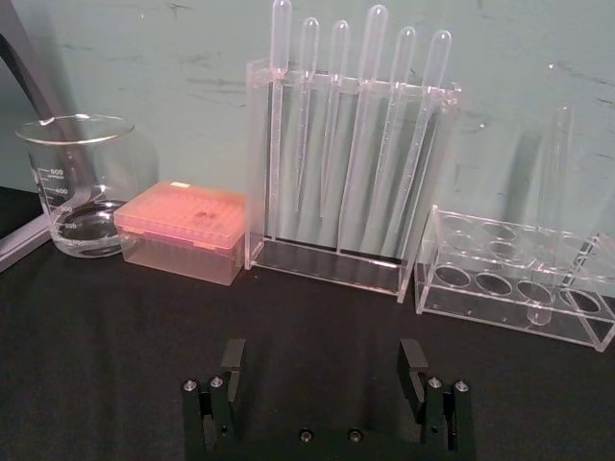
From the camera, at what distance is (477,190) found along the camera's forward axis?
356 millimetres

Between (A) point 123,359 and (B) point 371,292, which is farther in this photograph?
(B) point 371,292

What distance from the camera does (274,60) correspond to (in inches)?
12.83

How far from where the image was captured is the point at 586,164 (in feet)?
1.06

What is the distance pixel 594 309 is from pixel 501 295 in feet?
0.30

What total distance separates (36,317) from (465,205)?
38.3 centimetres

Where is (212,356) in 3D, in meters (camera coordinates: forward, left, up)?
(0.276, 0.068, -0.092)

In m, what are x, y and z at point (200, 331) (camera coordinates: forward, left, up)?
(0.295, 0.082, -0.079)

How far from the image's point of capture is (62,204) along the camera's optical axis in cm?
33.1

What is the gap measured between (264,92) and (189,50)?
0.258 ft

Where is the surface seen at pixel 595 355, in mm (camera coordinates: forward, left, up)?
(307, -238, -103)

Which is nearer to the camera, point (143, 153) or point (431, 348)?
point (431, 348)

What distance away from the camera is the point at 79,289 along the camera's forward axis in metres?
0.32

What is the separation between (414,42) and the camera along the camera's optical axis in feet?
0.99

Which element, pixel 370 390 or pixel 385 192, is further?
pixel 385 192

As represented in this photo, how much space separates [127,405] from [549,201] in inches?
14.93

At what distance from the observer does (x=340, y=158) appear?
1.193ft

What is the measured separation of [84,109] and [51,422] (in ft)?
1.03

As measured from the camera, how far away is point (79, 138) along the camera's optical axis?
1.217 feet

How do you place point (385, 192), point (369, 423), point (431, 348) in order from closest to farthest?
point (369, 423) → point (431, 348) → point (385, 192)

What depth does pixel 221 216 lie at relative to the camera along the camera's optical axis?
1.155 ft

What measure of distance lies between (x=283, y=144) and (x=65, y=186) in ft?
0.64

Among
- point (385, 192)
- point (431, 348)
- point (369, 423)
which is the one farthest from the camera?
point (385, 192)
